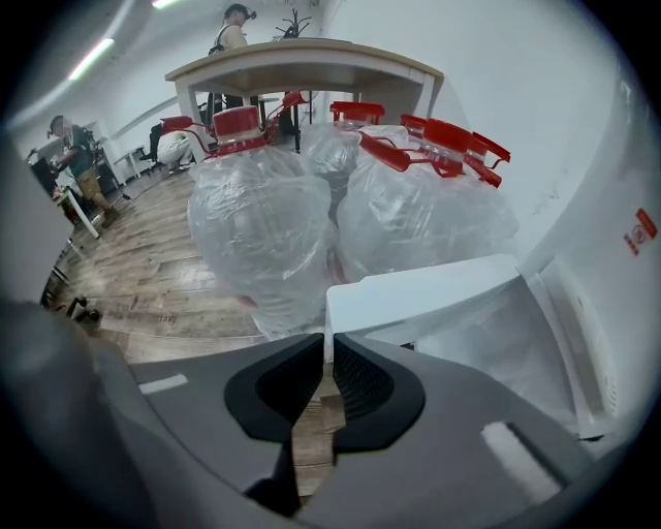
Prompt: In this image, which is closer: the surface at (350, 123) or the surface at (210, 262)?
Response: The surface at (210, 262)

Prompt: In this image, which is closer: the surface at (217, 253) or the surface at (324, 219)?
Response: The surface at (217, 253)

Prompt: How much is the distance from the surface at (350, 123) to the surface at (423, 231)?
Response: 27.6 cm

Prompt: Please estimate how far the surface at (210, 262) lies from the surface at (252, 138).
Response: 18.7 cm

Prompt: What's the distance from my viewpoint to the surface at (423, 231)?
Response: 16.4 cm

Prompt: Say the depth of the surface at (252, 138).
Response: 16.0 cm

Prompt: depth of the surface at (233, 150)
Response: 15.4 cm

